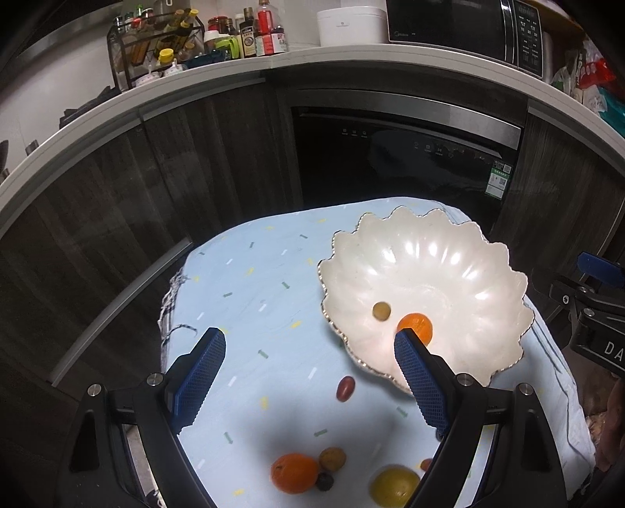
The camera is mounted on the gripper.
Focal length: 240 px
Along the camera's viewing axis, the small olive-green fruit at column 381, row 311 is 29 cm out.
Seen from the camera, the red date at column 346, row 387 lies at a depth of 23 cm.
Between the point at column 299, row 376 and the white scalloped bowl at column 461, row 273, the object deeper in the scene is the white scalloped bowl at column 461, row 273.
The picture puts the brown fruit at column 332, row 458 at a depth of 17 cm.
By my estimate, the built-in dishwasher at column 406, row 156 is 48 cm from the camera.
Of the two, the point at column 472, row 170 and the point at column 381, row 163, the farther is the point at column 381, row 163.
